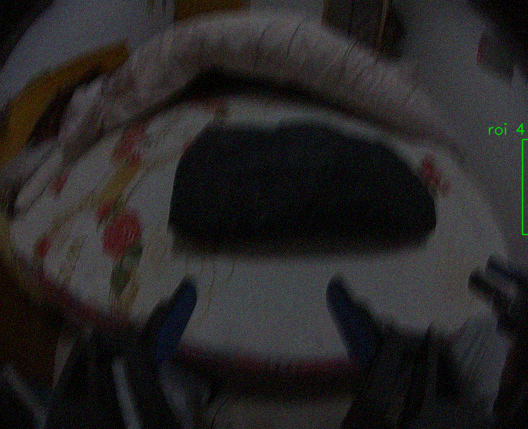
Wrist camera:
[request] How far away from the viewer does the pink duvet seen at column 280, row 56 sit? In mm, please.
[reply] 524mm
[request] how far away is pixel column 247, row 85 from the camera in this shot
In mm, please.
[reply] 849mm
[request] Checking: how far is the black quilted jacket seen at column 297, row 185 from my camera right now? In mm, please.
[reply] 272mm
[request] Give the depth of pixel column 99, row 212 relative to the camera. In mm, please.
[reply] 340mm
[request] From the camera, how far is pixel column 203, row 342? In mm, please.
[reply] 237mm
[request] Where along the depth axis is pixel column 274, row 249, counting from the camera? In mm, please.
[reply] 316mm
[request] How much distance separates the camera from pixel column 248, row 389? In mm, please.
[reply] 464mm
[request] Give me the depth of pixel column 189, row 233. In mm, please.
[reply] 277mm
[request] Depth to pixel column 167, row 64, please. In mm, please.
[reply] 519mm
